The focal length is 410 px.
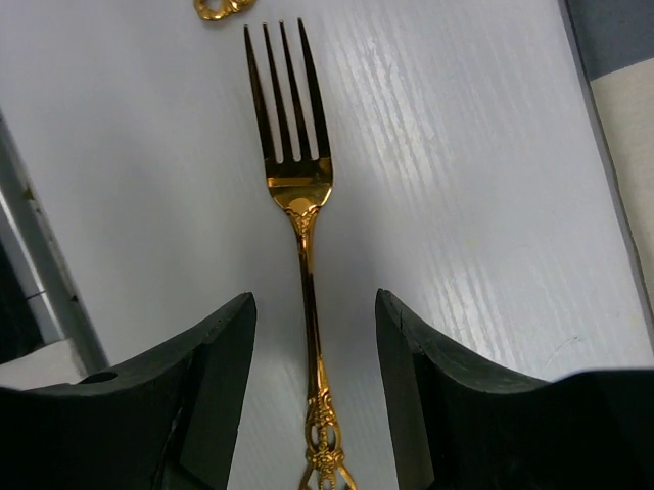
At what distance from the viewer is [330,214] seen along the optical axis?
15.4cm

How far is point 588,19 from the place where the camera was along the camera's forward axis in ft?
0.459

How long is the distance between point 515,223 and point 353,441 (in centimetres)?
10.8

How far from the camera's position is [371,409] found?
6.41 inches

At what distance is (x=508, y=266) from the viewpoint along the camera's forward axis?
0.502 ft

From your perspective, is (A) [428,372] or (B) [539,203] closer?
(A) [428,372]

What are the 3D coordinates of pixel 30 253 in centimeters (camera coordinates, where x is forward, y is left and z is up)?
(16.2, 12.1, -0.2)

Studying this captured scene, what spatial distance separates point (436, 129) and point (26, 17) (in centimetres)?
16.0

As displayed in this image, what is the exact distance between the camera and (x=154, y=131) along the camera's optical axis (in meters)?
0.155

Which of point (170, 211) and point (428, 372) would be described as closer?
point (428, 372)

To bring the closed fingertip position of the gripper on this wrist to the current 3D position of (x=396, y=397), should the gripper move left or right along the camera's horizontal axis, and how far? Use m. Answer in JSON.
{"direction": "right", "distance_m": 0.022}

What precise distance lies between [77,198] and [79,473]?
0.138 m

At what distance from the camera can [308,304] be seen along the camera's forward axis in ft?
0.514

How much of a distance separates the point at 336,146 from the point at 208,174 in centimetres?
5.0

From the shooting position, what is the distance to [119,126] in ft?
0.509

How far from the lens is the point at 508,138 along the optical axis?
14.7 cm

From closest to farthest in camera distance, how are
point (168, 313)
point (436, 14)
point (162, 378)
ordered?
point (162, 378), point (436, 14), point (168, 313)

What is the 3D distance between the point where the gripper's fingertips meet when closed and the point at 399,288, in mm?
33

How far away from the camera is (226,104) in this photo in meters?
0.152

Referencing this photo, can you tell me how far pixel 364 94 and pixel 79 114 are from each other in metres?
0.110

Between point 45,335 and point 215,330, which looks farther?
point 45,335

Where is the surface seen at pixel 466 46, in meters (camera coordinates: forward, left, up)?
(0.144, -0.049, 0.072)

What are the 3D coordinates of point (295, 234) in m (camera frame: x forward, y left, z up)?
(0.155, 0.013, 0.005)

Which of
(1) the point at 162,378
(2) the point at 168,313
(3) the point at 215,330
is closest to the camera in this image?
(1) the point at 162,378

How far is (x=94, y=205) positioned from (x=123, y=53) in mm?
60

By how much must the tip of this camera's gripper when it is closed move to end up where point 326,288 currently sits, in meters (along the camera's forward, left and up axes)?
(0.009, -0.004, 0.003)

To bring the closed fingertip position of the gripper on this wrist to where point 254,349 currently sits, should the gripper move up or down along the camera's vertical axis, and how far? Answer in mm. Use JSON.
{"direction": "down", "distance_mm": 22}
